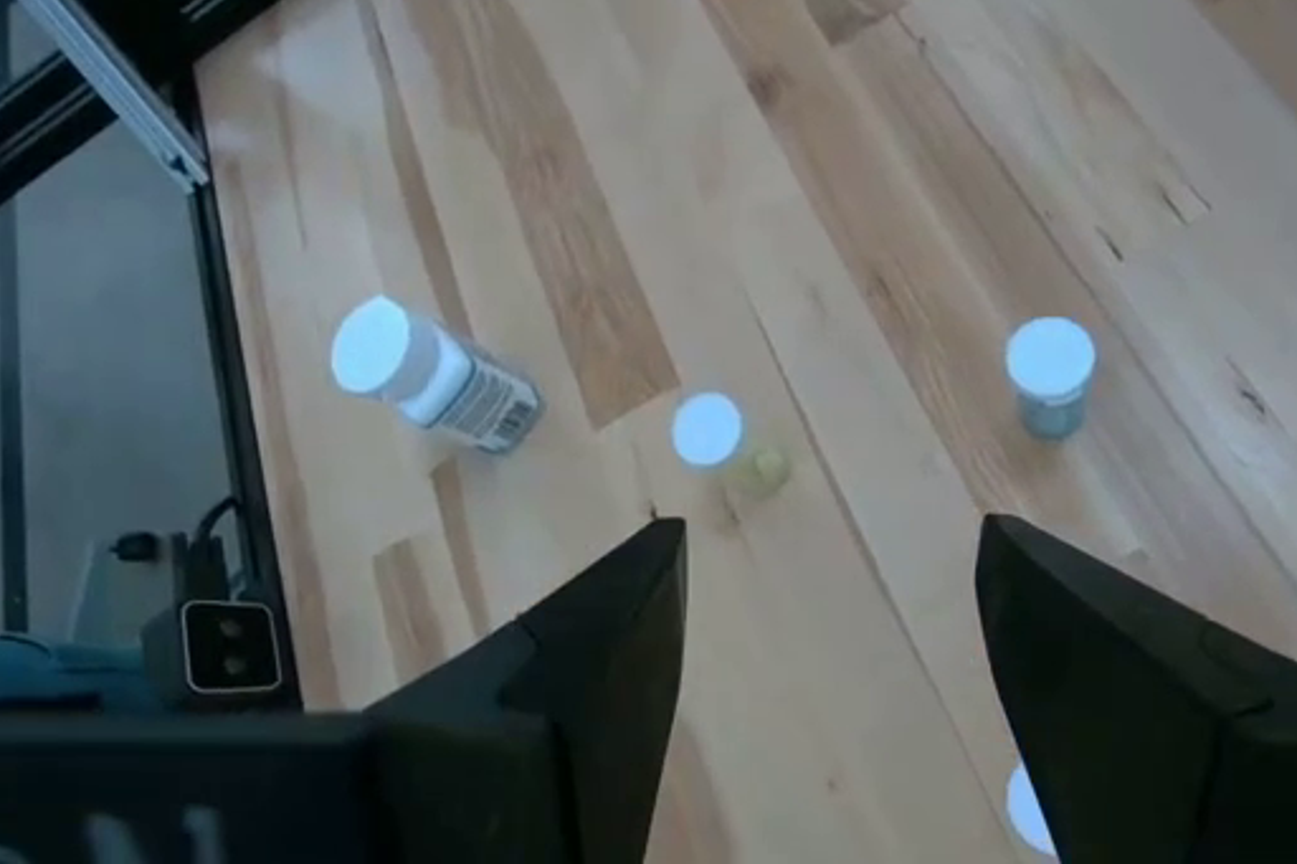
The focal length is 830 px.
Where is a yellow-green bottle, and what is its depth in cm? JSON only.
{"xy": [713, 439], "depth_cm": 28.8}
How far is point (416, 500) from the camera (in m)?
0.401
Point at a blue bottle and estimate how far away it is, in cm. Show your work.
Pixel: (1047, 373)
Opposite edges: (1009, 378), (1090, 378)
Size in the image = 1090 - 1009 = 81 px
Physical size ≈ 2.4 cm
Depth = focal length × physical size / size in the image = 830 × 2.4 / 81 = 24.6 cm
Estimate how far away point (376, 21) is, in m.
0.518
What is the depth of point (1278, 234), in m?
0.302
